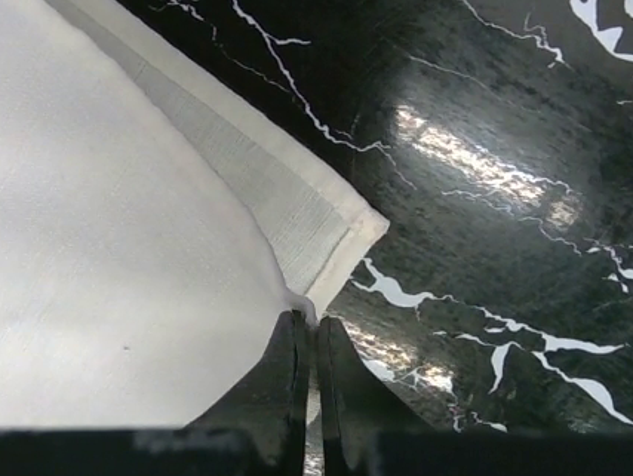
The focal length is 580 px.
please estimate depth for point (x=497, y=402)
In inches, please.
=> 8.9 in
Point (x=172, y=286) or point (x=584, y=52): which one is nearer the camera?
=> point (x=584, y=52)
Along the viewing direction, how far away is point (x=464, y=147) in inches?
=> 7.4 in
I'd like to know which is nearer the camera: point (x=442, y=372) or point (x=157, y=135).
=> point (x=157, y=135)
